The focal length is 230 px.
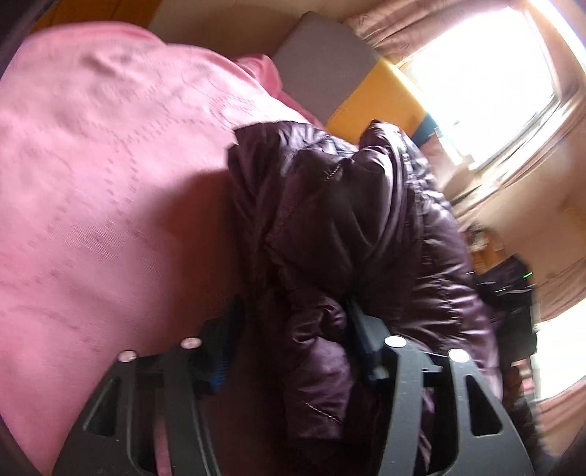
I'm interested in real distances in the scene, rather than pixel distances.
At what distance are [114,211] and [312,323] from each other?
0.140m

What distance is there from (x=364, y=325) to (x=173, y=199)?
151mm

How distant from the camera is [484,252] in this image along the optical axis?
186.6 cm

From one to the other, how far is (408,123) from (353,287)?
121.6cm

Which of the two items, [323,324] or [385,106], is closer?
[323,324]

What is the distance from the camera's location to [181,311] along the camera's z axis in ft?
0.382

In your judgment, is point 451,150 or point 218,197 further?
point 451,150

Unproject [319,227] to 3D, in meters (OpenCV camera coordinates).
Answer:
(0.012, -0.008, 0.099)

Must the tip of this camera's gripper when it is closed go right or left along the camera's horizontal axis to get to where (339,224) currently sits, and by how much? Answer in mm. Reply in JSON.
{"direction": "right", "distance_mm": 21}

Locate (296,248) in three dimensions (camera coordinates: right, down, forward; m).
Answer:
(0.001, 0.001, 0.104)

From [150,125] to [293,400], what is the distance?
0.830ft

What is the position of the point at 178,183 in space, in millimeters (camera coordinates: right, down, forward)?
(-92, -49, 160)

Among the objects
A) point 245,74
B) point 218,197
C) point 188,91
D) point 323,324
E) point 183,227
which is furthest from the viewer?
point 245,74

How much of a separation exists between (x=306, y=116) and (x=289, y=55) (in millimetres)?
304

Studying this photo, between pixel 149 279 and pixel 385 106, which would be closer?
pixel 149 279

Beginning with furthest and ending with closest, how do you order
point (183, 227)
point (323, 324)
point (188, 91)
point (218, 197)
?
point (188, 91) > point (218, 197) > point (183, 227) > point (323, 324)

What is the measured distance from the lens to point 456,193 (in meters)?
1.613

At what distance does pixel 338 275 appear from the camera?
102 mm

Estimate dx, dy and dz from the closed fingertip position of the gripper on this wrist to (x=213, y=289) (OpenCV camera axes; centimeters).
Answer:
(-5.1, -0.7, 0.7)

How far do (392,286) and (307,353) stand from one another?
60 mm

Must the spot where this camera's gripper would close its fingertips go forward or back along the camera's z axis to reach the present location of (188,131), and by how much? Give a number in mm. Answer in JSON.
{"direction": "forward", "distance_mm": 66}

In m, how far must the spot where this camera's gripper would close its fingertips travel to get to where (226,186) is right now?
0.119

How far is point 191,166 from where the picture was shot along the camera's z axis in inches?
6.97

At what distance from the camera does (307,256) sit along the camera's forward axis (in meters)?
0.103

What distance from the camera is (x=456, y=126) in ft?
3.939

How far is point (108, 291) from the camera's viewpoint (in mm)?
91

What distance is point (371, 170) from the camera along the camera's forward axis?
0.101m
